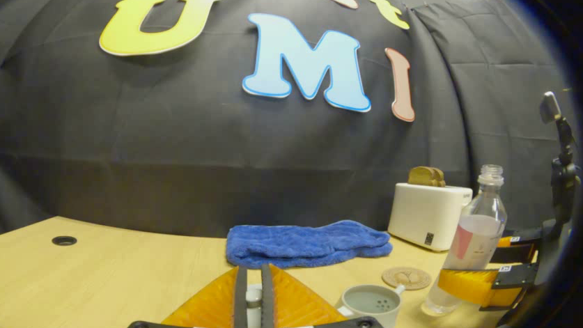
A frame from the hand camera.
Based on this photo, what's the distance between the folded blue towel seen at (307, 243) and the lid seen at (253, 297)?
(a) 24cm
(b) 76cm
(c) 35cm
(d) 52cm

c

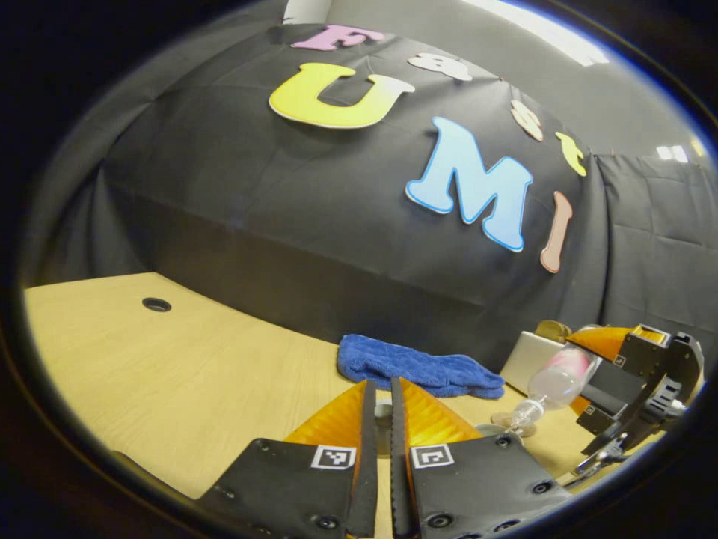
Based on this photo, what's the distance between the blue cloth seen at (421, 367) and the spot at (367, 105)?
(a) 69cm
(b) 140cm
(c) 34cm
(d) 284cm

a

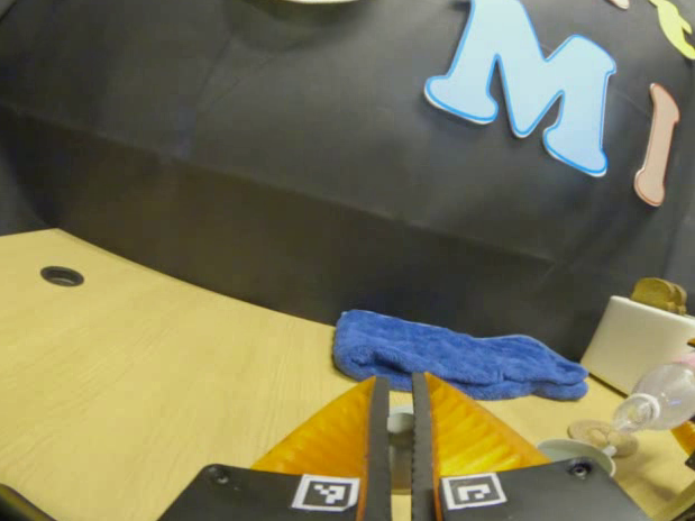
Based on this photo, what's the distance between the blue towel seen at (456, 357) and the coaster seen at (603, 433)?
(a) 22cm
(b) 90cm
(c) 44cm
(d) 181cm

a

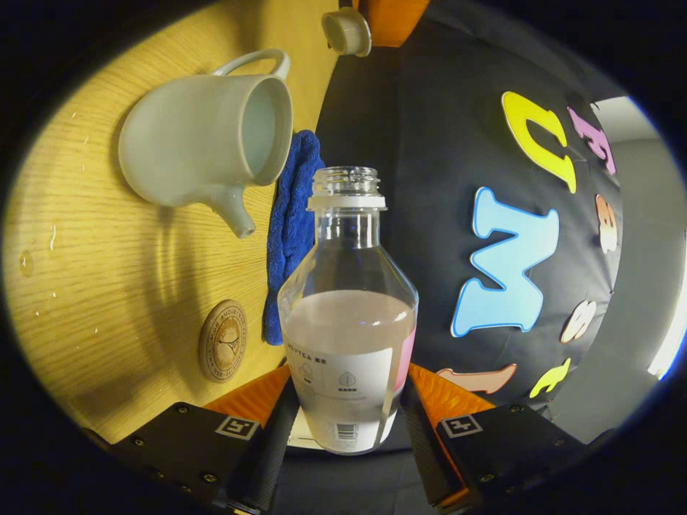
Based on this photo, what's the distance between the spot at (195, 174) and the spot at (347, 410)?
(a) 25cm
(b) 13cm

b

